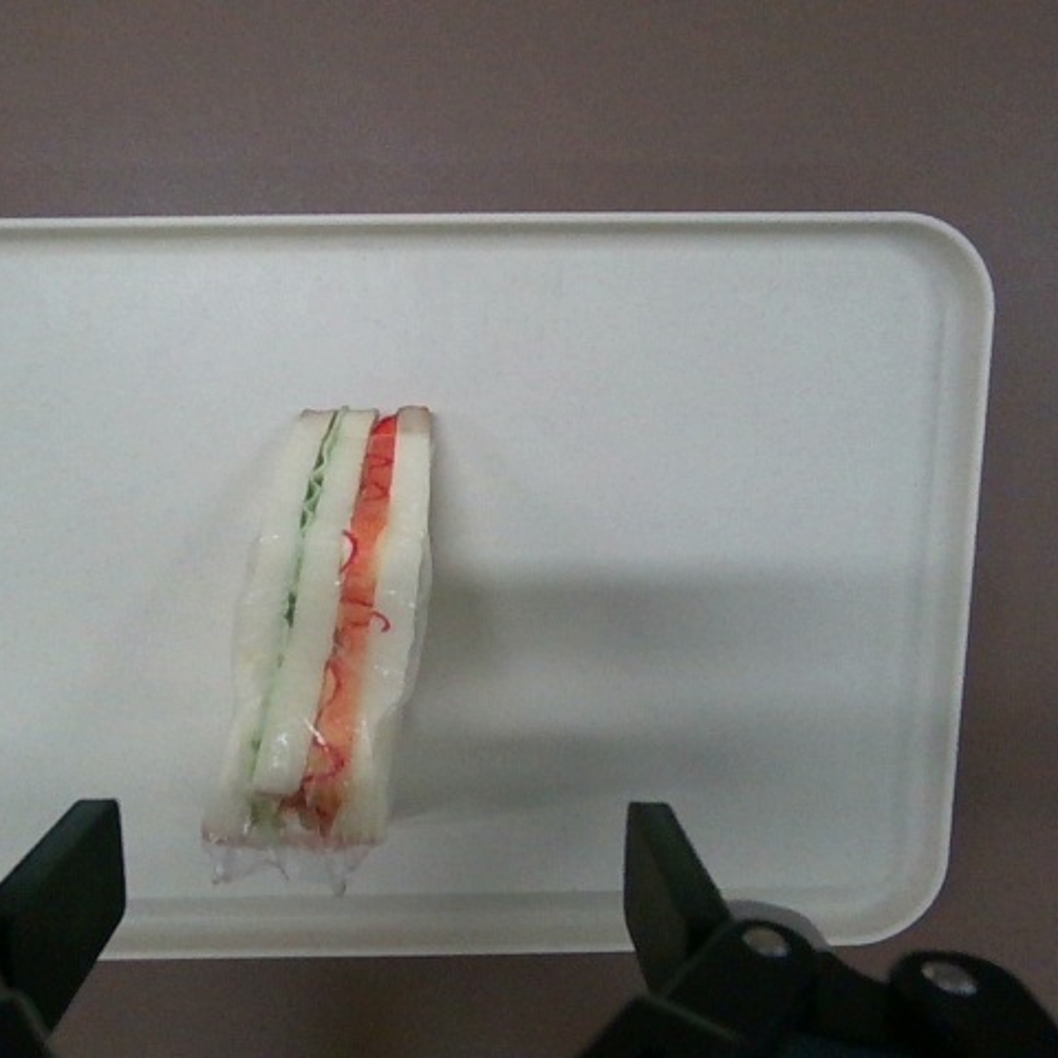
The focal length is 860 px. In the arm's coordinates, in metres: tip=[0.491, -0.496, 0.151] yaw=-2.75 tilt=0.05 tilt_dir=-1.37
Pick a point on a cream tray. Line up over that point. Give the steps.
Cream tray: at (726, 444)
Where the gripper would land: (395, 710)
Offset right in the picture: about 0.113 m
Offset up in the picture: about 0.068 m
Picture right, in the arm's axes = (cos(yaw), sin(yaw)) = (cos(-2.75), sin(-2.75)) = (-0.924, -0.382)
Picture up, in the arm's axes = (-sin(yaw), cos(yaw)) = (0.382, -0.924)
Move = offset right * picture right + offset up * picture up = 0.113 * (-0.924, -0.382) + 0.068 * (0.382, -0.924) = (-0.078, -0.106) m
New position = tip + move = (0.491, -0.496) + (-0.078, -0.106) = (0.413, -0.602) m
Distance to move = sqrt((-0.078)^2 + (-0.106)^2) = 0.132 m
Lined up to begin with (within 0.02 m)? 0.132 >= 0.02, so no
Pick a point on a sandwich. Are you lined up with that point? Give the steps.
Sandwich: at (329, 642)
Where the gripper would land: (395, 710)
Offset right in the picture: about -0.019 m
Offset up in the picture: about 0.015 m
Picture right, in the arm's axes = (cos(yaw), sin(yaw)) = (cos(-2.75), sin(-2.75)) = (-0.924, -0.382)
Picture up, in the arm's axes = (-sin(yaw), cos(yaw)) = (0.382, -0.924)
Move = offset right * picture right + offset up * picture up = -0.019 * (-0.924, -0.382) + 0.015 * (0.382, -0.924) = (0.023, -0.007) m
New position = tip + move = (0.491, -0.496) + (0.023, -0.007) = (0.514, -0.503) m
Distance to move = sqrt(0.023^2 + (-0.007)^2) = 0.024 m
Lined up (within 0.02 m)? 0.024 >= 0.02, so no
